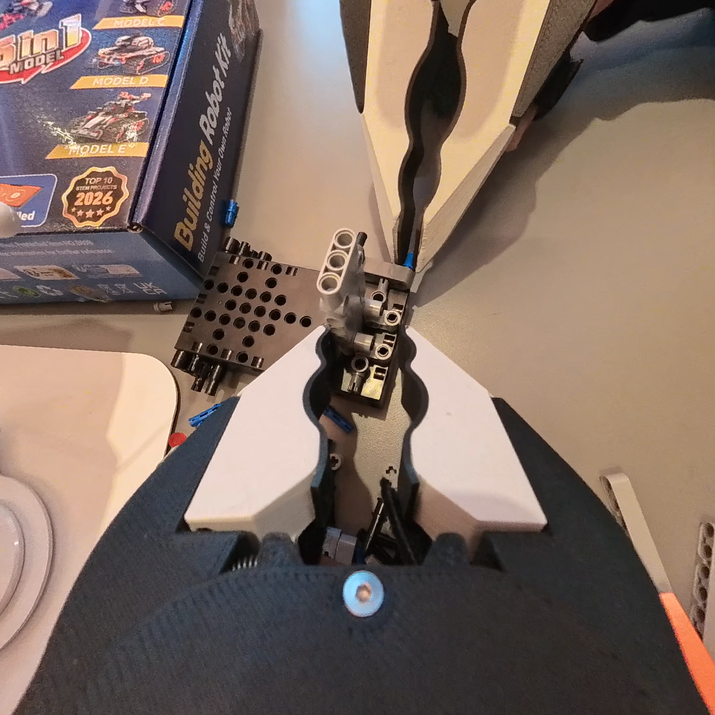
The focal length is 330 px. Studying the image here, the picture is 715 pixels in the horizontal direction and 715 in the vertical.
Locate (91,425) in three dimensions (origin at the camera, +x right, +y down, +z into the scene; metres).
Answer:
(-0.144, 0.037, 0.181)

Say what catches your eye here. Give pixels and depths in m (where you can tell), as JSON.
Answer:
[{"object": "black perforated plate", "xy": [246, 312], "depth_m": 0.170}, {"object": "grey assembly", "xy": [356, 308]}, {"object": "dark blue kit box", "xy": [101, 122], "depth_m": 0.162}]

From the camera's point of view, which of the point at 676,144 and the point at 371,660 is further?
the point at 676,144

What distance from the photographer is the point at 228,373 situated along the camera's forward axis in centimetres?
18.2

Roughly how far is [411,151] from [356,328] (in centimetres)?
7.5

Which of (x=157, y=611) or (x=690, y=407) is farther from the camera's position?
(x=690, y=407)

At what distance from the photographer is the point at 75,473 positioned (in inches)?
6.88

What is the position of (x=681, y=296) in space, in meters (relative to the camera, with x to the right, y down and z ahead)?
(0.163, -0.030, 0.162)

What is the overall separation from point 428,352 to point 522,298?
0.092m

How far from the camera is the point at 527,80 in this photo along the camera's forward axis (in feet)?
0.372

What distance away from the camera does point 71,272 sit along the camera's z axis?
17.5cm

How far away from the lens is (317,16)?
255 mm

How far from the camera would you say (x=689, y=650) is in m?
0.111

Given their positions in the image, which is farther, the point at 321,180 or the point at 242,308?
the point at 321,180

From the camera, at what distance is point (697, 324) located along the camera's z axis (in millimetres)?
157

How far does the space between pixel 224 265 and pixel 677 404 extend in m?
0.230

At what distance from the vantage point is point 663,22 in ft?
0.692

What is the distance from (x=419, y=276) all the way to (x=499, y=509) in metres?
0.142
